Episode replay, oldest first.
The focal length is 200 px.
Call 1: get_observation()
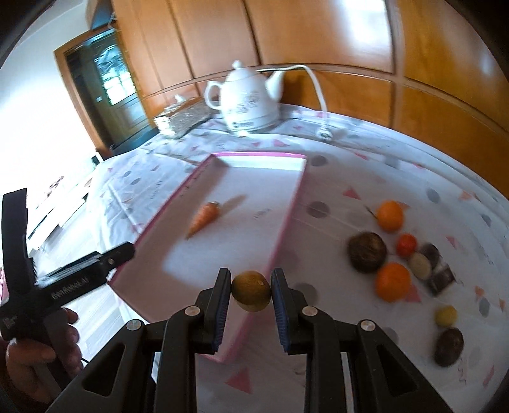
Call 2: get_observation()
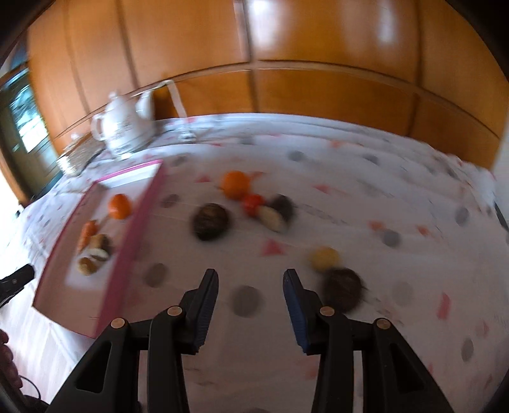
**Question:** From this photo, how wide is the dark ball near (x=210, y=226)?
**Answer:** 4.6 centimetres

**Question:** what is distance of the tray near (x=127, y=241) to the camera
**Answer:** 19.9 centimetres

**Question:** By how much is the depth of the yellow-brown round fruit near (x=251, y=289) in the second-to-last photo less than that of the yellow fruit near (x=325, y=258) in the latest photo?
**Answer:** 6.4 centimetres

